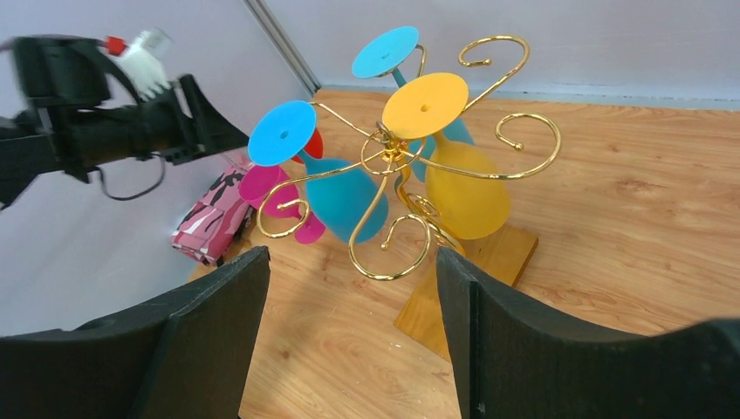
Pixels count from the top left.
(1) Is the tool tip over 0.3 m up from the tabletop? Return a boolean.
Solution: True
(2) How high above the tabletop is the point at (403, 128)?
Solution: 0.323 m
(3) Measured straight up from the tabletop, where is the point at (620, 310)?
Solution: 0.000 m
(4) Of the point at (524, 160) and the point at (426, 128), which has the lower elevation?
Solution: The point at (524, 160)
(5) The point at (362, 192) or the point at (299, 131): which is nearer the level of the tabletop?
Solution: The point at (362, 192)
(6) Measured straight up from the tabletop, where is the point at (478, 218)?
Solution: 0.200 m
